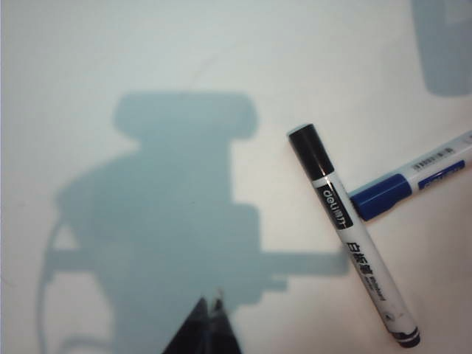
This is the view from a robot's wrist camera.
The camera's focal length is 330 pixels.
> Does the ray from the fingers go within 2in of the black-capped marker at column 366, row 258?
No.
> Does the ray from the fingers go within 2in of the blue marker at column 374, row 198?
No.
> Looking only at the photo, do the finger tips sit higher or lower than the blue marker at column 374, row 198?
Lower.
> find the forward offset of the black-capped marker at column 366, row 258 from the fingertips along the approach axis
8.2cm.
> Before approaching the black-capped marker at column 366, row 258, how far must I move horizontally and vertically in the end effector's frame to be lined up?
Right: 7.9cm / down: 5.4cm.
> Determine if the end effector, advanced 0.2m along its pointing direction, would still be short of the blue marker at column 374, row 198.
No.
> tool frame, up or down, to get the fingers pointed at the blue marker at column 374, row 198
Down.
